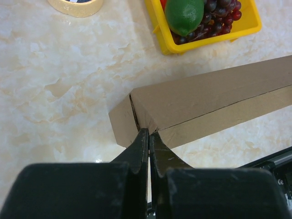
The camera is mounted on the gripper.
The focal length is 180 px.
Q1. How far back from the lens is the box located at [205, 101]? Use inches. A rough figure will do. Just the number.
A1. 7

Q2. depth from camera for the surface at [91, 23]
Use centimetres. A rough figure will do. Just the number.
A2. 34

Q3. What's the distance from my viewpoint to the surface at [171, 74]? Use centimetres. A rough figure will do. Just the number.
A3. 38

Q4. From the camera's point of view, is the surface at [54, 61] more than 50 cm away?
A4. No

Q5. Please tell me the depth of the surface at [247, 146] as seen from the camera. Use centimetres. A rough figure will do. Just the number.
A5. 43

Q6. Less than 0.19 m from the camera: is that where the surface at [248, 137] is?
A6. No

